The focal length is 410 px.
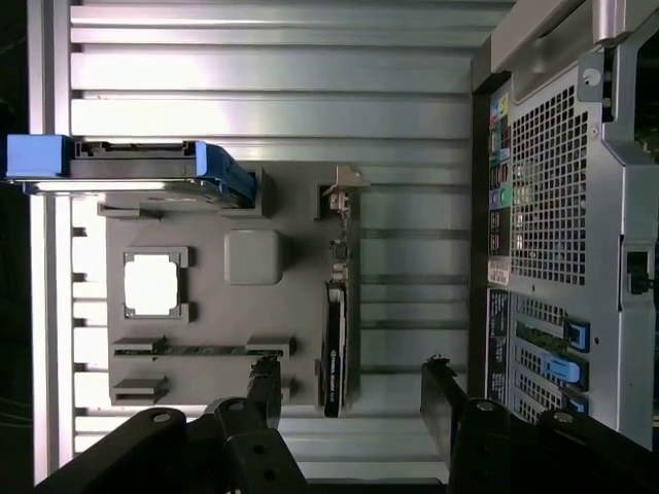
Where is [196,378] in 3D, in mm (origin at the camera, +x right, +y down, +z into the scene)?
(-114, 109, 349)

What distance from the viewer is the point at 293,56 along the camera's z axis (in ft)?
1.144

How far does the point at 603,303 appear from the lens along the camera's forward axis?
19.7cm

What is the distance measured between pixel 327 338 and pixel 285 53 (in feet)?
0.803

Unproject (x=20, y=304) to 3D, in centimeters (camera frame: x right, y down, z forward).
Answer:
(-94.6, 16.0, 122.9)

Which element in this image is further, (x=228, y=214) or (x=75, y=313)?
(x=75, y=313)

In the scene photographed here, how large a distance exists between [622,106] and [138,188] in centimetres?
24.5

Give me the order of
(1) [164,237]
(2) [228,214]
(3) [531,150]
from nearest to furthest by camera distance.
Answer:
(3) [531,150]
(2) [228,214]
(1) [164,237]

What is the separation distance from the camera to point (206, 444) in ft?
0.325

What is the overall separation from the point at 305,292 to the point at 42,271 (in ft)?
0.759

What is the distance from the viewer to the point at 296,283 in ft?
1.145

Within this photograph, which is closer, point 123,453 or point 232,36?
point 123,453

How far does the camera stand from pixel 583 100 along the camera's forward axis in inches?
7.80

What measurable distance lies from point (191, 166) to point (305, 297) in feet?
0.588

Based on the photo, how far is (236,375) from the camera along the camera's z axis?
1.142 ft

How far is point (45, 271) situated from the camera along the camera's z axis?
35.3cm

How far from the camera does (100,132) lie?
351 millimetres

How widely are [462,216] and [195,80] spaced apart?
26.1 cm

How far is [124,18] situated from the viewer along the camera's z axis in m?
0.350

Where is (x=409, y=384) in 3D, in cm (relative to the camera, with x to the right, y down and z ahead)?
(7.1, 11.7, 35.7)

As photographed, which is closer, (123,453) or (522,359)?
(123,453)

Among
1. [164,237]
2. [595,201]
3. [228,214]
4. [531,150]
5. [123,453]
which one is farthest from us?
[164,237]

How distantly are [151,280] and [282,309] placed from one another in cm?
11.0
